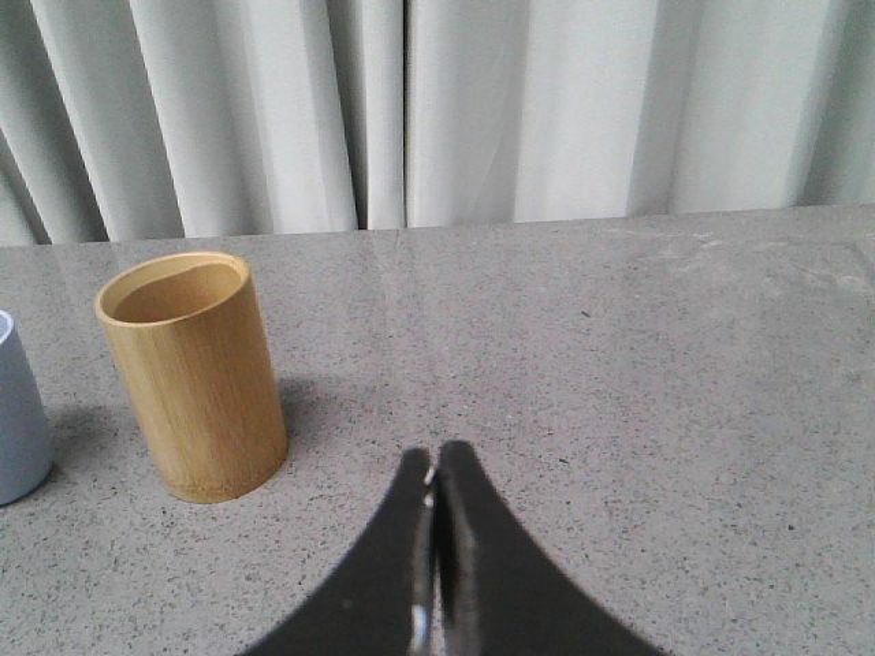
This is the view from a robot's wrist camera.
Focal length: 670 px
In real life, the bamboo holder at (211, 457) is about 146 millimeters long.
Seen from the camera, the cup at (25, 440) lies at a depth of 404 millimeters.
